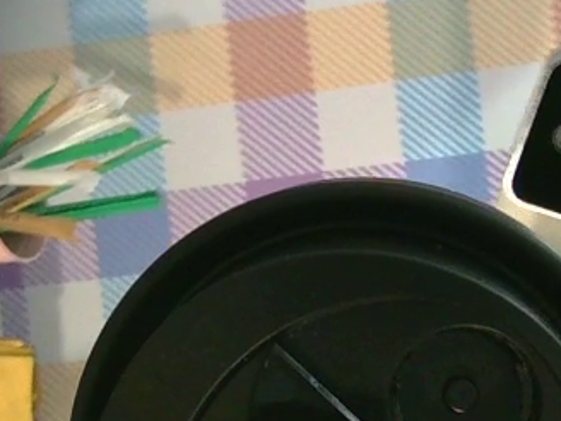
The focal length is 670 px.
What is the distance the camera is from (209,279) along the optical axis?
93 millimetres

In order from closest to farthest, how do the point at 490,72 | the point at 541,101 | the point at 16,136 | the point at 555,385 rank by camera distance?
the point at 555,385
the point at 541,101
the point at 16,136
the point at 490,72

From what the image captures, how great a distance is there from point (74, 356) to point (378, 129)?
424 millimetres

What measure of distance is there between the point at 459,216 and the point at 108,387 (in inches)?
2.20

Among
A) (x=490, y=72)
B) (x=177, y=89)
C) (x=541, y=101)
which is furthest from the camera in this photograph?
(x=177, y=89)

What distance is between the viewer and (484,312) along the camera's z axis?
0.080 metres

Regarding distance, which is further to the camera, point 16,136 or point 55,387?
point 55,387

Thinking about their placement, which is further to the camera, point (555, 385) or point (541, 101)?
point (541, 101)

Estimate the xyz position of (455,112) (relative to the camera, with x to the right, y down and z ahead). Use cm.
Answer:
(19.0, -10.6, 72.0)

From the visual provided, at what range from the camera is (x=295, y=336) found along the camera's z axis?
3.32 inches

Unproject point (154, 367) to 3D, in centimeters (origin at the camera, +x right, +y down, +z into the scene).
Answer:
(-1.6, 2.0, 8.6)

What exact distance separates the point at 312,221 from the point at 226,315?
19mm

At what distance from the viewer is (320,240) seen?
89 mm

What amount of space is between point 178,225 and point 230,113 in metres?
0.135

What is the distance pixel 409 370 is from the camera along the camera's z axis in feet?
0.271

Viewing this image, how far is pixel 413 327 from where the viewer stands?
0.082 meters

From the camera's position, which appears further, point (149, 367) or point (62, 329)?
point (62, 329)

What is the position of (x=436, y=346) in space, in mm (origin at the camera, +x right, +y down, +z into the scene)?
(20, 17, 82)

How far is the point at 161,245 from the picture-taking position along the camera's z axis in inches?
30.02

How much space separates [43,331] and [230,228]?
29.17 inches

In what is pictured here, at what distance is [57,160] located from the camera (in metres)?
0.551

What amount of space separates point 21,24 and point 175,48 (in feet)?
0.586

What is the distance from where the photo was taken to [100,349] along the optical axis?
0.099 m
